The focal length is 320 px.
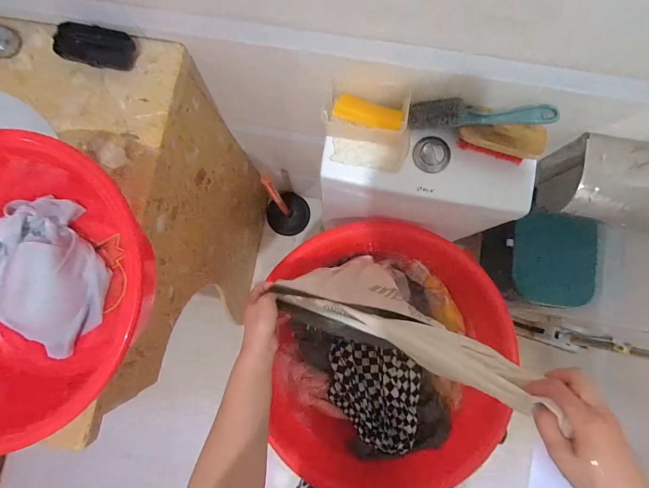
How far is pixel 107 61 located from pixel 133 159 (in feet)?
0.51

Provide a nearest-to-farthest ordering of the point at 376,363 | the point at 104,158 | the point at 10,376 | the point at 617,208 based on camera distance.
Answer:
1. the point at 10,376
2. the point at 104,158
3. the point at 617,208
4. the point at 376,363

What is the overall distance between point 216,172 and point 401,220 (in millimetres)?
426

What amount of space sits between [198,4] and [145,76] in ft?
0.48

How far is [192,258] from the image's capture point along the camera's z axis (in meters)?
0.68

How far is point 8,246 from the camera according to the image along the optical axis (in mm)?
430

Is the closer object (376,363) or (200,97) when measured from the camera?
(200,97)

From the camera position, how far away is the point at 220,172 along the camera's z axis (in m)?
0.76

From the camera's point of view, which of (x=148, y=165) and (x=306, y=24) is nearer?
(x=148, y=165)

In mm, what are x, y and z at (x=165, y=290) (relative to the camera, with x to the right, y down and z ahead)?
(-295, 86, 601)

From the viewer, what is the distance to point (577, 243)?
707 millimetres

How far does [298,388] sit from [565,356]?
0.86m

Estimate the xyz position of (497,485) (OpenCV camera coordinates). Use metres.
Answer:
(0.628, 0.876, 1.174)

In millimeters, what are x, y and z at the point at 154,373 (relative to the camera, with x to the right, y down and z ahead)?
(-320, 243, 608)

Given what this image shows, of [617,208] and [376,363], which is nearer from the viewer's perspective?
[617,208]

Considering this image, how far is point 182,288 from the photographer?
66.3 cm

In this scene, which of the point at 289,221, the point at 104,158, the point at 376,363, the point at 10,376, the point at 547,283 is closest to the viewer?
the point at 10,376

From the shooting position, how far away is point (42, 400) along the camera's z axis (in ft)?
1.31

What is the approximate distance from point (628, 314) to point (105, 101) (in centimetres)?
119.4

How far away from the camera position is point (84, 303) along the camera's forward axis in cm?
42.7

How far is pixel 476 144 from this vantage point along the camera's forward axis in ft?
1.64

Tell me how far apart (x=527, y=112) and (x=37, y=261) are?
2.212ft

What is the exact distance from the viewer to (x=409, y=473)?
68.9 cm
